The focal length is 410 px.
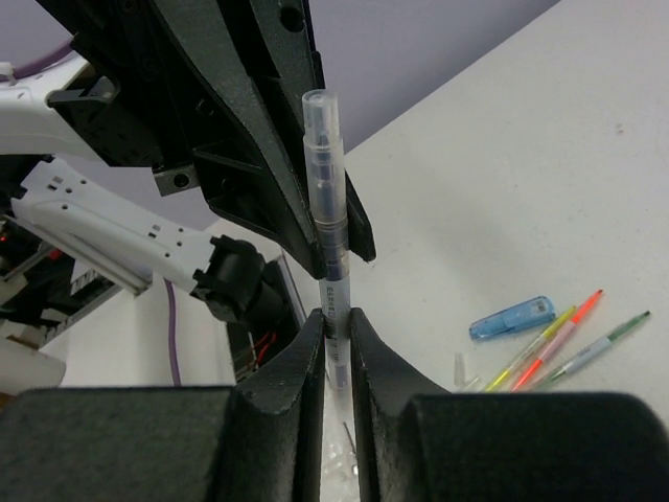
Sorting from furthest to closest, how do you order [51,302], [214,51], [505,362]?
[51,302], [505,362], [214,51]

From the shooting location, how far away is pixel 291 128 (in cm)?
12.4

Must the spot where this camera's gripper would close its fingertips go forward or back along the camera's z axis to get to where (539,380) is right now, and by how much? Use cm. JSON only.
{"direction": "forward", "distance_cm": 23.0}

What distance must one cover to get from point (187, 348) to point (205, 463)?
0.66 m

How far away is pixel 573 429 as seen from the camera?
3.2 cm

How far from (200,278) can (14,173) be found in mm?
201

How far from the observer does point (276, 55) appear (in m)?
0.12

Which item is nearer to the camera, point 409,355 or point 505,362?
point 505,362

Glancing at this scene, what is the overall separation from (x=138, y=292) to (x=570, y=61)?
2.758 feet

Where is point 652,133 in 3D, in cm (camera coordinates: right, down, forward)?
(35.8, -14.3, 47.0)

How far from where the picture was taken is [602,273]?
40.8 cm

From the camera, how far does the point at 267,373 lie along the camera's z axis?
88 millimetres

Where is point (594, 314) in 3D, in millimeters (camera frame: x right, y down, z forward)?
(241, 55, 391)

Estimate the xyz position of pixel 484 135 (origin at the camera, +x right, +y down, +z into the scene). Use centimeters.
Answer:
(20.7, -17.8, 59.8)

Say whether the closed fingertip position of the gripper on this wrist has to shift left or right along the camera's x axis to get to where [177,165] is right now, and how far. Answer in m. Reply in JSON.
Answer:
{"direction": "left", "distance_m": 0.065}

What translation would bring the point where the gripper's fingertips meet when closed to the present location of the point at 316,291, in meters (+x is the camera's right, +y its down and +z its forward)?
(-0.036, 0.030, 0.437)

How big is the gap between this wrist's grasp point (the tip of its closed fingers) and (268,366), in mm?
59

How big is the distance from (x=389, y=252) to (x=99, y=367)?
560 mm

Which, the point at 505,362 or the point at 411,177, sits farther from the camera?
the point at 411,177

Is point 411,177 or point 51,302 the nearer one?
point 411,177

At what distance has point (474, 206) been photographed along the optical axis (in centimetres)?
53.4

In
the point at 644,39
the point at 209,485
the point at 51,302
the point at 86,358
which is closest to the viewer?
the point at 209,485

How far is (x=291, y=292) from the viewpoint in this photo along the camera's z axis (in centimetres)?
60.2

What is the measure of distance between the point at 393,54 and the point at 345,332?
68.0cm

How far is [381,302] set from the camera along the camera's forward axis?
51.9 centimetres

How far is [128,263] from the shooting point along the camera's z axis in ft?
2.53

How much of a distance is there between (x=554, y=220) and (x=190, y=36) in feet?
1.49
